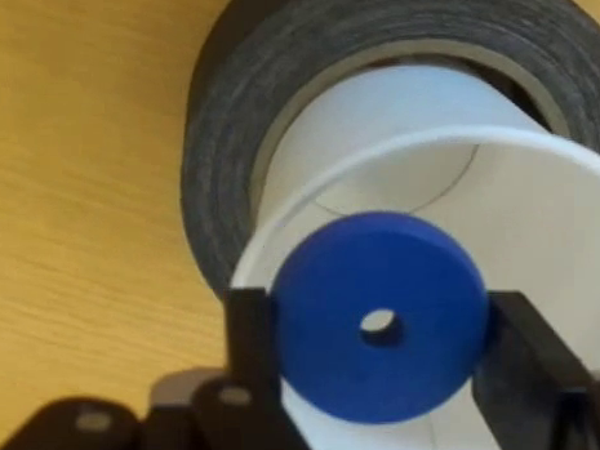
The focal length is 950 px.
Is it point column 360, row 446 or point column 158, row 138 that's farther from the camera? point column 158, row 138
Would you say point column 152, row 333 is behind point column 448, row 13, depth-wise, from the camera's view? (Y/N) Y
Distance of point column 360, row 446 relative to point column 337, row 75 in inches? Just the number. 3.5
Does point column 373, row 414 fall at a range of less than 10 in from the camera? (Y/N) Y
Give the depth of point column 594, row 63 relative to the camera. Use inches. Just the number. 9.4
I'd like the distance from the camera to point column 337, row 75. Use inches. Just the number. 9.3
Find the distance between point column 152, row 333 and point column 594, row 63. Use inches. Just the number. 6.7
